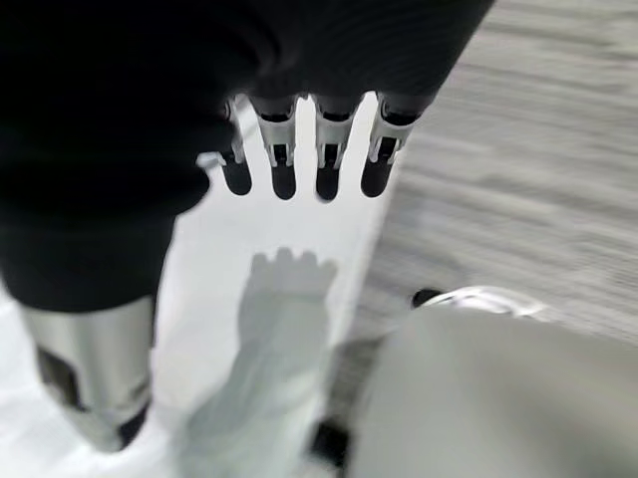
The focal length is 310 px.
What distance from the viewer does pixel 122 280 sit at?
0.060m

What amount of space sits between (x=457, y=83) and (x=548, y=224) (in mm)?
384

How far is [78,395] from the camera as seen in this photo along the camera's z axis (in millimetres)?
61

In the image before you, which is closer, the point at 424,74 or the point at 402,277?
the point at 424,74

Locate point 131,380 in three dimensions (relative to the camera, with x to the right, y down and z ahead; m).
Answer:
(-0.036, 0.026, 0.066)

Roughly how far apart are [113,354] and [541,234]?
712mm

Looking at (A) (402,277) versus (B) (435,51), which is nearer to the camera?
(B) (435,51)

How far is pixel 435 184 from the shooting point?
642mm

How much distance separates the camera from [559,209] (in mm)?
597

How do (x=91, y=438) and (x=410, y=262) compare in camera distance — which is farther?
(x=410, y=262)

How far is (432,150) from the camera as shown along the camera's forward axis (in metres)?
0.670

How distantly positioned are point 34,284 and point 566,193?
0.789m

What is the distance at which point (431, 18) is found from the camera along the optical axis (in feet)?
0.211

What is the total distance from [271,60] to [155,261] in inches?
1.85

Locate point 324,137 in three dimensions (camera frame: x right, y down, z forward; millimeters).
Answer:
(10, -56, 152)

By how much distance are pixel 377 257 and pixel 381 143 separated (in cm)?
47.7

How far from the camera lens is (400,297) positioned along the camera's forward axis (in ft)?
1.891

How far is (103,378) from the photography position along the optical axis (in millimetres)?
62

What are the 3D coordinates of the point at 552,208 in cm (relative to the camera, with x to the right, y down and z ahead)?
(47.2, -8.7, 59.9)

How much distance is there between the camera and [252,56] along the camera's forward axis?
0.059 meters

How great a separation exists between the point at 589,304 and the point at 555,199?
20.2 cm
